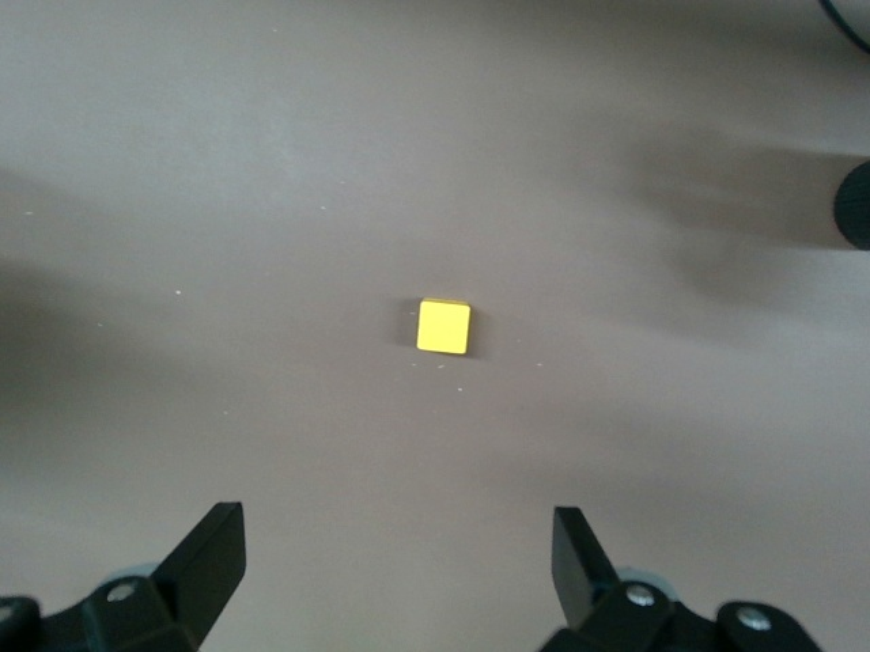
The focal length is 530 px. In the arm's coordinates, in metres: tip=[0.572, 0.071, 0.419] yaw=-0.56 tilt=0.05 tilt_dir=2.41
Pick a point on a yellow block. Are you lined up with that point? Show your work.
Yellow block: at (442, 333)
Spot straight below the gripper: (443, 346)
Error right in the picture: about -0.001 m
Error up in the picture: about 0.013 m
Picture right, in the arm's axes = (cos(yaw), sin(yaw)) = (cos(-0.56), sin(-0.56)) = (0.847, -0.531)
Picture up, in the arm's axes = (-sin(yaw), cos(yaw)) = (0.531, 0.847)
Move = error right * picture right + error up * picture up = -0.001 * (0.847, -0.531) + 0.013 * (0.531, 0.847) = (0.006, 0.012) m
New position = tip + move = (0.572, 0.071) + (0.006, 0.012) = (0.578, 0.083) m
Distance to move = sqrt(0.006^2 + 0.012^2) = 0.013 m
Lined up (within 0.02 m)? 0.013 < 0.02, so yes
